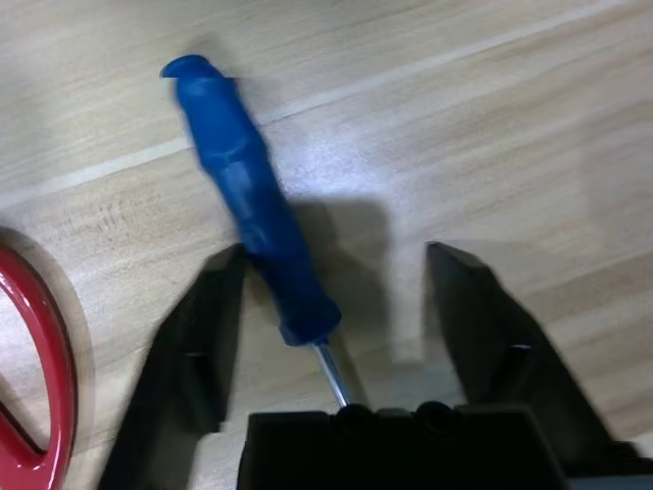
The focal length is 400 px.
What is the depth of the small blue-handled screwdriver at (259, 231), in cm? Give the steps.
Physical size ≈ 1.7 cm
Opposite edges: (241, 241), (293, 216)
Size in the image = sqrt((293 - 241)^2 + (241 - 216)^2) = 58 px
Distance = focal length * physical size / size in the image = 400 * 1.7 / 58 = 11.7 cm
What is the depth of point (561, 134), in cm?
12.7
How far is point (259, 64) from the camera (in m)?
0.12
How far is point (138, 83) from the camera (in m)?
0.12
